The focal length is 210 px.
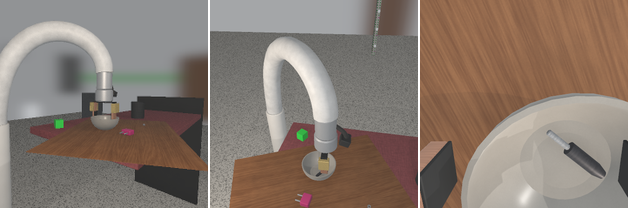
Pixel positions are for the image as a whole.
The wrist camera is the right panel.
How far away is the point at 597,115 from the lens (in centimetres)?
12.2

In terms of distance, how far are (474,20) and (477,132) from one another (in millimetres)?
72

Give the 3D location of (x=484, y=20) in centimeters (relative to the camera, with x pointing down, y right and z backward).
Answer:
(-4.9, -2.3, -12.3)

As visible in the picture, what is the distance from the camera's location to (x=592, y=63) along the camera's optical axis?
4.99 inches

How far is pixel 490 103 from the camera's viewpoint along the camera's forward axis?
13.7 centimetres

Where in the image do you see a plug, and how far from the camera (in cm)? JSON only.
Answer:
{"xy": [579, 156], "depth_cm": 12.9}

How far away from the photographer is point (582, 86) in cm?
13.1

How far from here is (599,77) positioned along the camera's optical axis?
12.9cm

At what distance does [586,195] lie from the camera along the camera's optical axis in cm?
14.7

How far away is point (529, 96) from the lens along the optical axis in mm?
134

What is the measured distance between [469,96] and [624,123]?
0.097 meters

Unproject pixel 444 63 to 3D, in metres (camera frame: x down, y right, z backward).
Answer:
(-0.025, -0.050, -0.131)

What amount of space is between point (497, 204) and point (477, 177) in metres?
0.032

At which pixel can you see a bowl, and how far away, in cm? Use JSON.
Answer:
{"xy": [552, 185], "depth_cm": 14.8}

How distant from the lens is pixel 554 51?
126 millimetres
